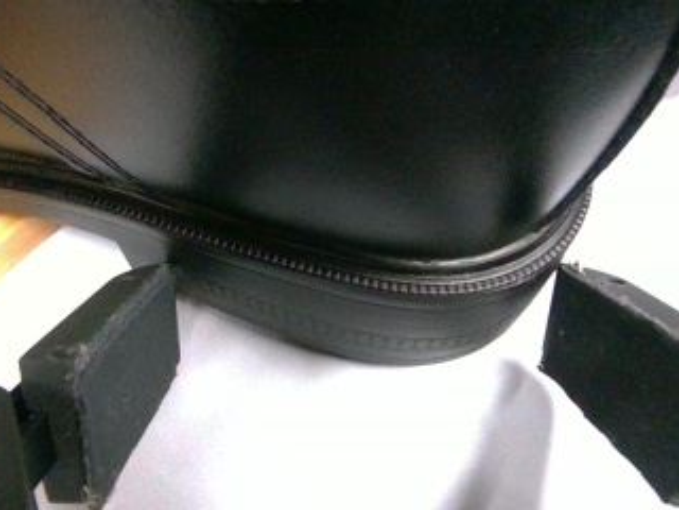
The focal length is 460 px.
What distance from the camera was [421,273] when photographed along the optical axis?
0.090 metres

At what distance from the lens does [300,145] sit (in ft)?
0.246

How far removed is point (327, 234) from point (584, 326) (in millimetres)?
48

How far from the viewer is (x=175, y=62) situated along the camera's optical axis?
6.8 cm

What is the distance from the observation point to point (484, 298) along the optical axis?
3.60 inches

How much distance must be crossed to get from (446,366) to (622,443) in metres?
0.043

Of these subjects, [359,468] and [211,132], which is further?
[359,468]

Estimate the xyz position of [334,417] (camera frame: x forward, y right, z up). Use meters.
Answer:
(0.104, -0.001, -0.037)

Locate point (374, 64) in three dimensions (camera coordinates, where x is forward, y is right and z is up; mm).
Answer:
(61, 5, 25)

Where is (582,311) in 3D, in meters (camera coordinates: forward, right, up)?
(0.079, 0.041, -0.009)

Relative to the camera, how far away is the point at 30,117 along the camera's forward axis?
89mm

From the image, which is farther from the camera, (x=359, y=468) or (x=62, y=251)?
(x=62, y=251)

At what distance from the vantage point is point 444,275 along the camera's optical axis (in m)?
0.090

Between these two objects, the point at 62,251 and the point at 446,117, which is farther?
the point at 62,251

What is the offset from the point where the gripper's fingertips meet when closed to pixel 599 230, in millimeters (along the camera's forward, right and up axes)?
(20, 69, 14)

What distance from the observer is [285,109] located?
7.0 centimetres

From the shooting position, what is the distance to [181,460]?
0.098 metres

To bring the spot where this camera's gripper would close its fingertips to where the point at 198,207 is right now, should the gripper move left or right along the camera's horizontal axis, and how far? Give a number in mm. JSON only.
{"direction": "left", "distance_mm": 31}

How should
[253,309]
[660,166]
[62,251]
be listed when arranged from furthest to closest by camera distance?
[660,166], [62,251], [253,309]

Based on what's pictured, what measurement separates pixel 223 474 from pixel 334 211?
61 millimetres

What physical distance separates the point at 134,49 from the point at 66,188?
0.117 feet

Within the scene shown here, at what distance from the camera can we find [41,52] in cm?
7.4

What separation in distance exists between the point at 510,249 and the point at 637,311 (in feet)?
0.089

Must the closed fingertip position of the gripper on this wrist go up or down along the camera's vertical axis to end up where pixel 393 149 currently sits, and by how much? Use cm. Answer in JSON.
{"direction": "up", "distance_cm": 2.4}

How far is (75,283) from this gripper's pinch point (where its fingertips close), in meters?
0.072

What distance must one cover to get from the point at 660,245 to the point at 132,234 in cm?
13.7

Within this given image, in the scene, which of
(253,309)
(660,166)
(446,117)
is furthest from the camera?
(660,166)
